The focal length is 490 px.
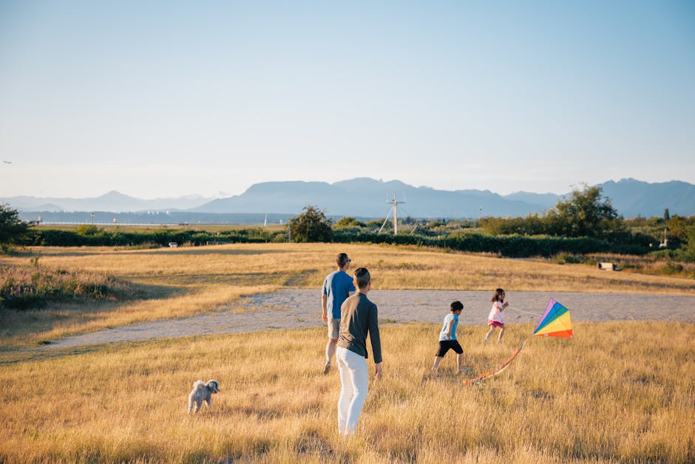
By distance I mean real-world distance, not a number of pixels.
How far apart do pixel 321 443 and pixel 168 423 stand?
7.53 feet

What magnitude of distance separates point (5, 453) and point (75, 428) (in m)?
1.13

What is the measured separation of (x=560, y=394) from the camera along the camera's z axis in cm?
915

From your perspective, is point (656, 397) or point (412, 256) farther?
point (412, 256)

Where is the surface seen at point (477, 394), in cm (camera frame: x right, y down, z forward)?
(232, 291, 880)

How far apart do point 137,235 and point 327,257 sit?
42578 millimetres

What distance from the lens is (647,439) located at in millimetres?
6949

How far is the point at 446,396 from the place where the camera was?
854 centimetres

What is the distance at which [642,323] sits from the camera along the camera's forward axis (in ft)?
58.7

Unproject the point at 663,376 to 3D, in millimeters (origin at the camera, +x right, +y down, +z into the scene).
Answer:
(6828, 3122, 10648)

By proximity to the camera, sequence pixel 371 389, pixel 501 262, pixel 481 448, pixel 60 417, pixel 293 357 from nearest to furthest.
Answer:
1. pixel 481 448
2. pixel 60 417
3. pixel 371 389
4. pixel 293 357
5. pixel 501 262

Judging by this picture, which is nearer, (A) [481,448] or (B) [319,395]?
(A) [481,448]

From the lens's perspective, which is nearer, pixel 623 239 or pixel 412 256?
pixel 412 256

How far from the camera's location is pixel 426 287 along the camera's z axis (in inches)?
1148

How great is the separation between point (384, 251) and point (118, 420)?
46.8 m

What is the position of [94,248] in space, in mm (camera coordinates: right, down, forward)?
(-33359, 2191, 64938)

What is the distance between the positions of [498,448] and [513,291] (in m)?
23.6

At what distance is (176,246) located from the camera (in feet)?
216

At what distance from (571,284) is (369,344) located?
2443cm

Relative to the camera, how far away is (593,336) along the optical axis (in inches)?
590

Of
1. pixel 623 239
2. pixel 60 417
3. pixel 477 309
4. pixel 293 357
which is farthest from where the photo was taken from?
pixel 623 239

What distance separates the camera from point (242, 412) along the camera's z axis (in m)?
7.83

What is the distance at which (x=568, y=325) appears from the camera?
8.96 m
